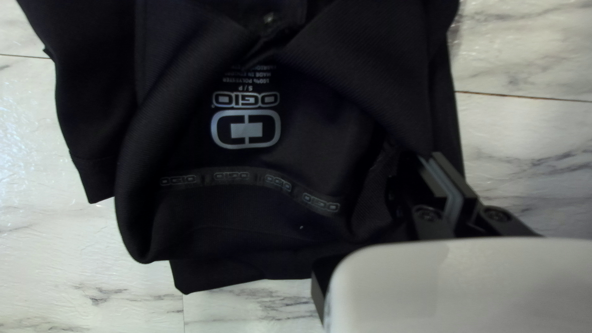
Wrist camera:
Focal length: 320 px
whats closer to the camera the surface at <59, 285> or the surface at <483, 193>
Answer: Out of the surface at <59, 285> and the surface at <483, 193>, closest to the camera is the surface at <483, 193>.
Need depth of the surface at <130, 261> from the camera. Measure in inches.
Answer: The surface at <130, 261> is at a depth of 10.6 inches.
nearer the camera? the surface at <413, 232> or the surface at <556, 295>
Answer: In the depth comparison of the surface at <413, 232> and the surface at <556, 295>, the closer one is the surface at <556, 295>.
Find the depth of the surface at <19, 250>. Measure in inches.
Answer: The scene depth at the surface at <19, 250> is 10.7 inches.
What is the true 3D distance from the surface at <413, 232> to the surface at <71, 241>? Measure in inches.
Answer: Taking depth into account, the surface at <413, 232> and the surface at <71, 241> are 10.8 inches apart.
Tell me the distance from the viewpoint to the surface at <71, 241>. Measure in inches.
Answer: In this image, the depth of the surface at <71, 241> is roughly 10.5 inches.
